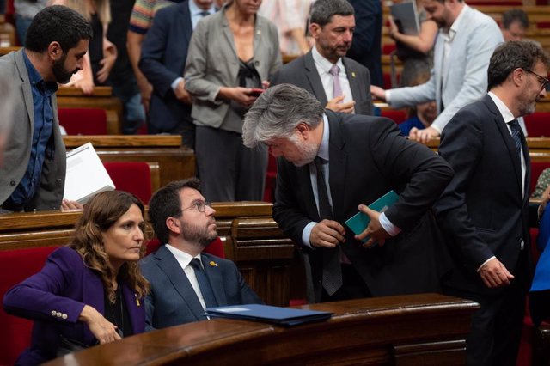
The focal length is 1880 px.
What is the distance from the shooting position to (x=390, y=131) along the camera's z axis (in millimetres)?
5289

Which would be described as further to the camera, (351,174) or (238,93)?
(238,93)

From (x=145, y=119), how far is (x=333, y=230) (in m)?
5.54

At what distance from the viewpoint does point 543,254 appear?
5723mm

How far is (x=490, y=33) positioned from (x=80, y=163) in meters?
2.31

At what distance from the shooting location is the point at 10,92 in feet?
17.8

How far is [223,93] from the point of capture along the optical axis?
7.93 meters

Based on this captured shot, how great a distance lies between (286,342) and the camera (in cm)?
403

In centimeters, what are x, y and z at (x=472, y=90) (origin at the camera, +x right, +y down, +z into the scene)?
(82, -38, 781)

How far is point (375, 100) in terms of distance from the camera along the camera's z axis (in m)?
10.6

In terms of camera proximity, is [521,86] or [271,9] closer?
[521,86]

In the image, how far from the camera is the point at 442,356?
4535 millimetres

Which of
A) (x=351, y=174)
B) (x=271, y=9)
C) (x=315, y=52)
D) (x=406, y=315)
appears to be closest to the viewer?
(x=406, y=315)

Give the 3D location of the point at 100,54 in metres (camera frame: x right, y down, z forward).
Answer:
(-0.93, -0.68, 10.02)

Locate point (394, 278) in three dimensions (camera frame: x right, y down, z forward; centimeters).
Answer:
(34, 27, 530)

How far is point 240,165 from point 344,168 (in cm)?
298

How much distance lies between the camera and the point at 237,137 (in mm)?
8180

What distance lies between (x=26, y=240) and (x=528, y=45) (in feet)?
5.66

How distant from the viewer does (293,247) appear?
630 cm

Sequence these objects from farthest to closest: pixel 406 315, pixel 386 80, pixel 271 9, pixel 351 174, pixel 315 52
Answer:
pixel 386 80 > pixel 271 9 > pixel 315 52 > pixel 351 174 > pixel 406 315

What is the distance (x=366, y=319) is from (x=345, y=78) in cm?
331

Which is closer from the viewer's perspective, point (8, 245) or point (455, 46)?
point (8, 245)

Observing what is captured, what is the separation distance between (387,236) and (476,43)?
2833 millimetres
